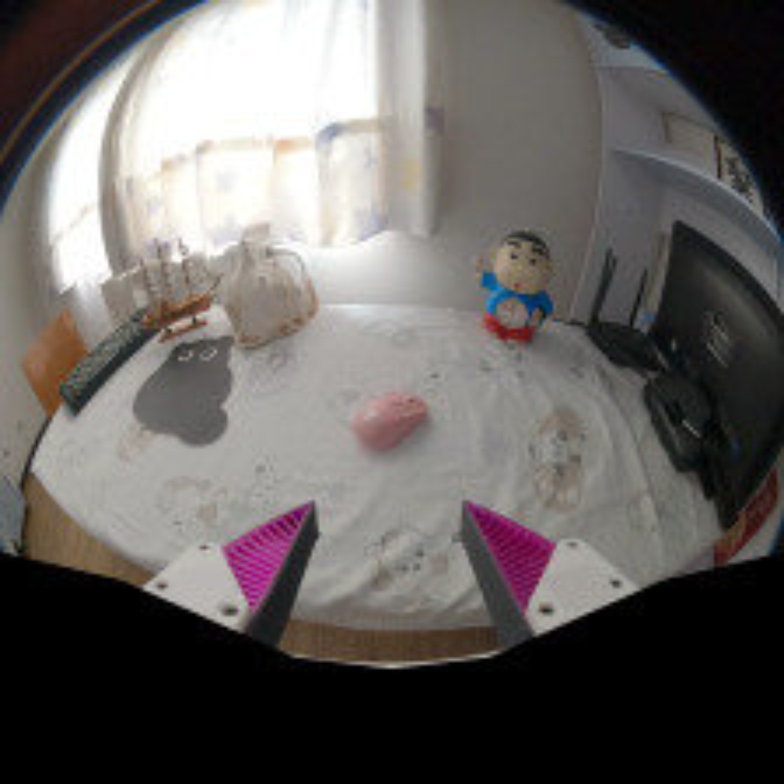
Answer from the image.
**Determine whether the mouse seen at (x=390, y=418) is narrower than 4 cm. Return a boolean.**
False

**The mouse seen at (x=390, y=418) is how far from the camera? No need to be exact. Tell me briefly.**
It's about 39 cm away.

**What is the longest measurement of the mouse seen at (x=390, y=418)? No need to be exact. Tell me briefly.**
9 cm or so.

